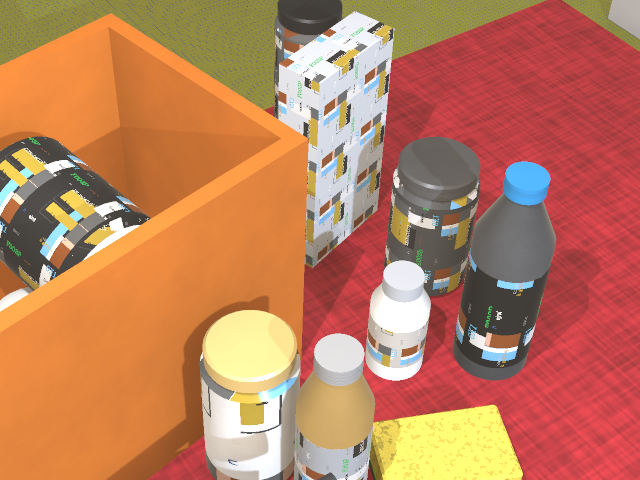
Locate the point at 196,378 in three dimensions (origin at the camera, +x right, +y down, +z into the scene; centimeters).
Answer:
(-8.4, 9.5, 74.6)

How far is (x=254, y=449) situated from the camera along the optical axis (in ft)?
2.359

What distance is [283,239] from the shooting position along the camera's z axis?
2.418 feet

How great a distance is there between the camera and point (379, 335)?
2.658 feet

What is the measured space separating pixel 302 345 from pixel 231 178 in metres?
0.232

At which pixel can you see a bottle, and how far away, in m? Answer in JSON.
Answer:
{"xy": [506, 277], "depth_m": 0.763}

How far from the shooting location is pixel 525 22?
1203mm

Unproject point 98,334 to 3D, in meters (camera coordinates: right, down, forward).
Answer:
(-0.129, 0.055, 0.638)

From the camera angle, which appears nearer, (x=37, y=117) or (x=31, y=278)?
(x=31, y=278)

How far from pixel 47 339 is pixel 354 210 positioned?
1.263ft

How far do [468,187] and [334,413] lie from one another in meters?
0.242

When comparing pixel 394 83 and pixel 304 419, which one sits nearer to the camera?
pixel 304 419

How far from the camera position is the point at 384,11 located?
262.3 cm

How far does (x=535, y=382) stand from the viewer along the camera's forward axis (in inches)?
33.12

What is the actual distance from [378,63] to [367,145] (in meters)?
0.078

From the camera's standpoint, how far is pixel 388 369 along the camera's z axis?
2.724 feet

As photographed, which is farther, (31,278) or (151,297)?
(31,278)

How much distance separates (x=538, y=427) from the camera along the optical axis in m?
0.811
